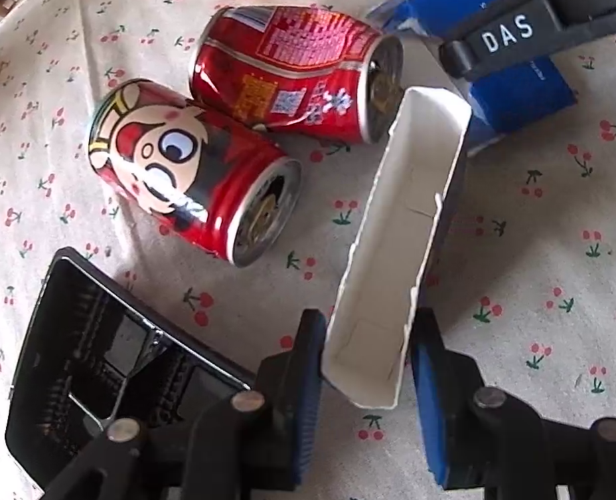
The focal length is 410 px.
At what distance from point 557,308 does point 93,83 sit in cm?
27.3

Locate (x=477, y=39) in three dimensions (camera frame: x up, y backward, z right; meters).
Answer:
(0.057, -0.094, 0.044)

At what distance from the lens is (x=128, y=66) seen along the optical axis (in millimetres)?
213

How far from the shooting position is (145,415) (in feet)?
0.511

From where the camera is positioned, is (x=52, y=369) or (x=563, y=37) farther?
(x=52, y=369)

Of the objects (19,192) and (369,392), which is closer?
(369,392)

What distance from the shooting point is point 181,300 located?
0.175m

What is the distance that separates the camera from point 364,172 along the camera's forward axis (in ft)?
0.573

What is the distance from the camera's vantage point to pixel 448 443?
67 mm

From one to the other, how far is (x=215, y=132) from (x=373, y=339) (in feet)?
0.295

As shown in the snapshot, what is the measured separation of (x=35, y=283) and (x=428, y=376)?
0.209m

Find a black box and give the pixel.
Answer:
[109,367]

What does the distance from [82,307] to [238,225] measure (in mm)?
96

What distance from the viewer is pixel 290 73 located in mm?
156

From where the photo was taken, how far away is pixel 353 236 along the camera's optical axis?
0.557ft

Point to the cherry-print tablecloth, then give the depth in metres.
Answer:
(584,334), 0.142 metres

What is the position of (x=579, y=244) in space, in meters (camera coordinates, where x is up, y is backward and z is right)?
(0.000, -0.150, 0.116)

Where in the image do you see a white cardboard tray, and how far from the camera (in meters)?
[404, 234], 0.108 meters

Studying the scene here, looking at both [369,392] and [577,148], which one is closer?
[369,392]

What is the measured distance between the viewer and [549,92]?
0.151m
